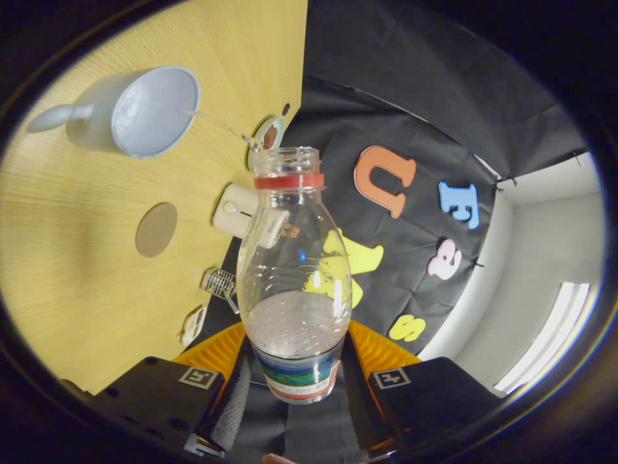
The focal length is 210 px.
Operator: Depth of the round brown coaster @ (156, 230) from the viewer?
A: 1173 millimetres B: 330 millimetres C: 623 millimetres D: 2210 millimetres
Robot: B
Operator: How far away does point (333, 355) sit from the point where this was shot?
A: 144 millimetres B: 100 millimetres
Robot: B
Operator: Which has the larger distance to the camera, point (321, 240) or point (140, 271)?
A: point (321, 240) B: point (140, 271)
Robot: B
Operator: Using depth, how far is the round brown coaster @ (156, 230) from point (140, 271)?
A: 48 millimetres B: 103 millimetres
Robot: B
Operator: Camera distance of point (211, 120)?
A: 172 millimetres B: 335 millimetres C: 88 millimetres
Robot: B
Operator: Where along the depth axis is point (384, 194), counting from the camera?
A: 1418 millimetres B: 2171 millimetres C: 605 millimetres D: 927 millimetres
Robot: D
